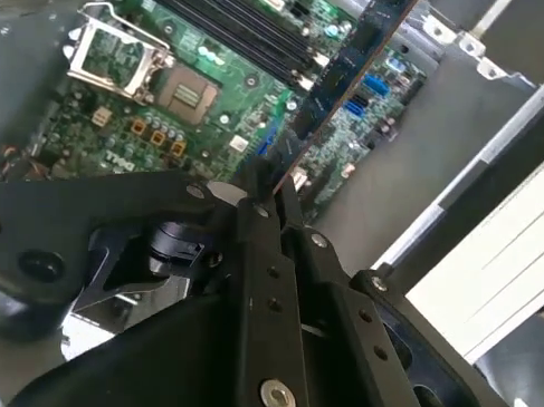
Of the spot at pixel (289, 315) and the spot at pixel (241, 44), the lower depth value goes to the spot at pixel (289, 315).
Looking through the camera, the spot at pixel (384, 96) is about thirty-seven centimetres away.
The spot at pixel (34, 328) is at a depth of seven centimetres.
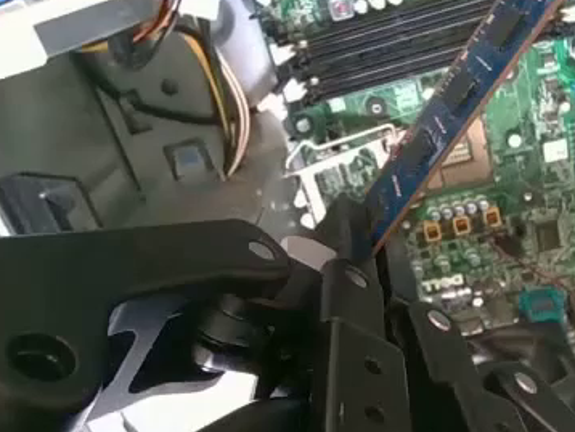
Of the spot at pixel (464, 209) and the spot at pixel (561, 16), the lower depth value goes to the spot at pixel (561, 16).
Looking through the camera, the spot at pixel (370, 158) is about thirty-eight centimetres away.
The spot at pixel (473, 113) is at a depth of thirteen centimetres.
